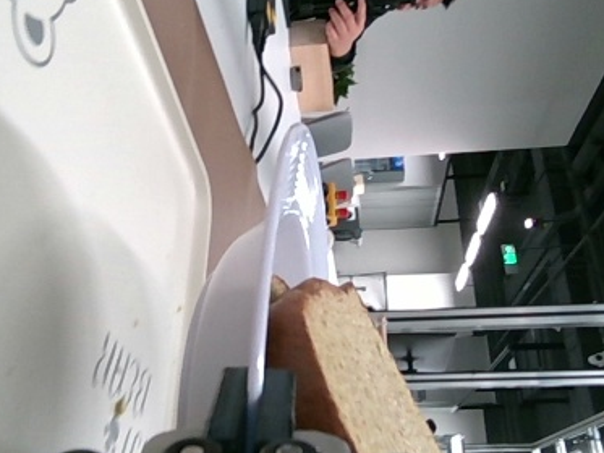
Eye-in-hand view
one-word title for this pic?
Bread

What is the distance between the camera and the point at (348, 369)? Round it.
7in

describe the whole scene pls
The view is turned sideways, with a gripper at the rim of a white bowl that has bread in it, next to a cream tray on a table. Behind it is an indoor room with grey chairs, a person in dark clothes, ceiling lights and a green exit sign.

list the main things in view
A cream tray with printed drawings, a white bowl, bread, the gripper, black cables, a plant, grey chairs and a person in dark clothes.

